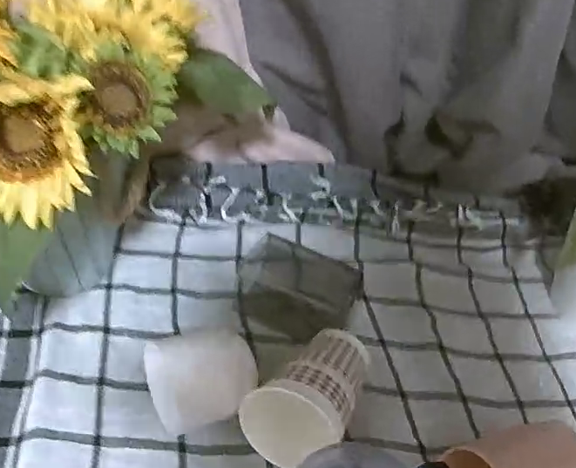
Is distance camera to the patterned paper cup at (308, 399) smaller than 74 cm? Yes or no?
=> Yes
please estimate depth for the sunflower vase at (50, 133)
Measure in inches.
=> Looks like 10.8 in.
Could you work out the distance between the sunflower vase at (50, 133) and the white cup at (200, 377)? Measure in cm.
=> 18.0 cm
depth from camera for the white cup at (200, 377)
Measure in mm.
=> Roughly 335 mm.
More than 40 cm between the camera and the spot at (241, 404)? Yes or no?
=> No
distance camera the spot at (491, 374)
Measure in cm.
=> Estimated at 44.7 cm.
